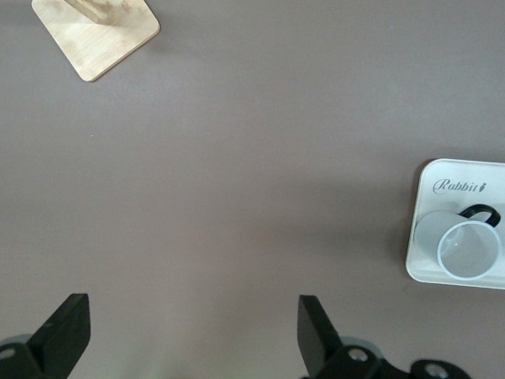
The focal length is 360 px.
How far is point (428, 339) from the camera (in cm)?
65.1
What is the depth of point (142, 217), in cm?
64.1
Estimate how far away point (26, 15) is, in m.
0.60
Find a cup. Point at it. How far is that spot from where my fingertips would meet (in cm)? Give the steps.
Where the fingertips would meet: pixel (193, 314), depth: about 16.4 cm
Cup: pixel (463, 245), depth: about 59.1 cm
Ahead = object depth - fingertip depth = 59.1 - 16.4 = 42.7 cm
Right of the fingertips: about 42.8 cm
Down from the fingertips: about 4.6 cm
Straight-line distance = sqrt(ahead^2 + right^2 + down^2) = sqrt(42.7^2 + 42.8^2 + 4.6^2) = 60.6 cm
